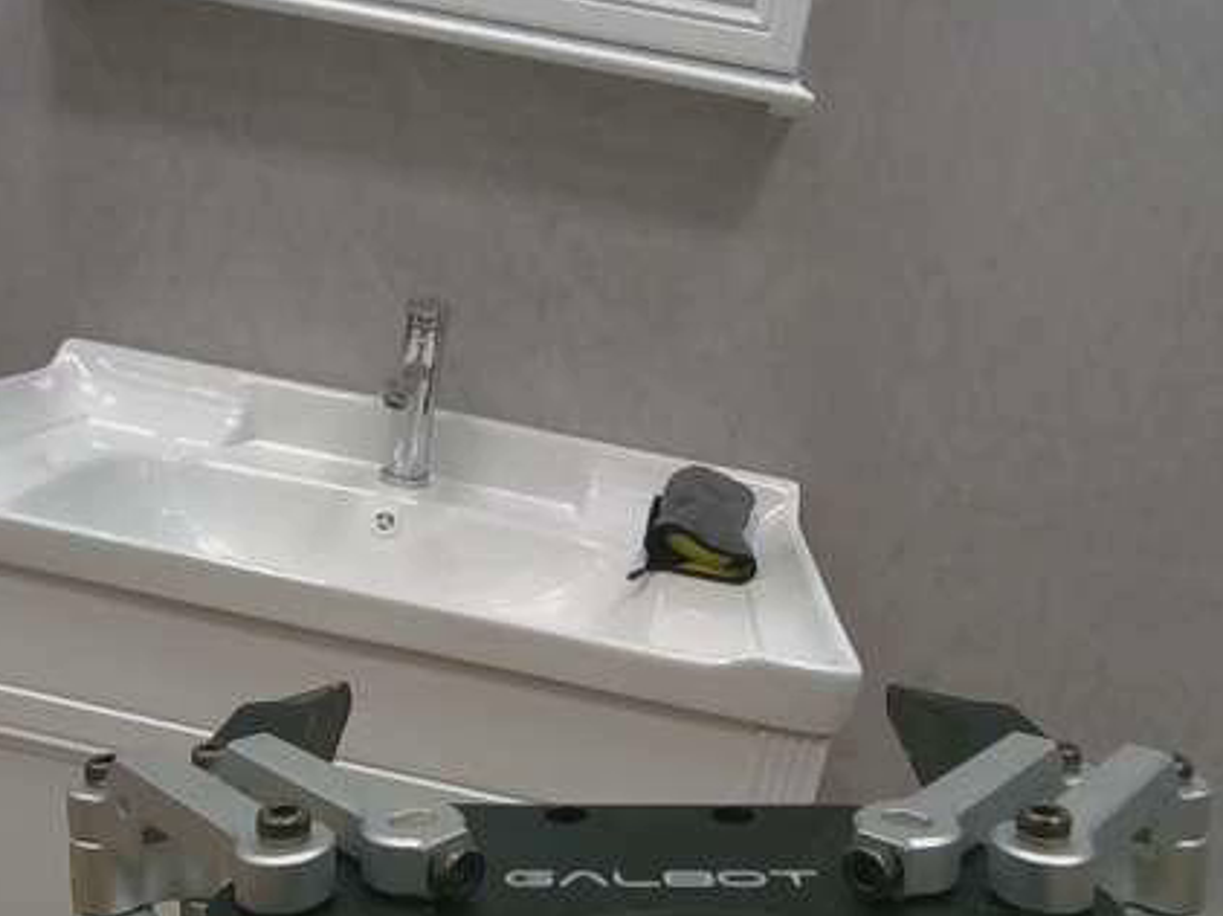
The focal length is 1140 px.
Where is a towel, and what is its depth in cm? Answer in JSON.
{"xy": [691, 531], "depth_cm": 104.3}
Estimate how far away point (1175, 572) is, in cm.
117.9
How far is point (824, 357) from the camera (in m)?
1.170
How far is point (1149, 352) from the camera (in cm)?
113.9
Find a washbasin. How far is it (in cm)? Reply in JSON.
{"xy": [195, 482], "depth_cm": 110.3}
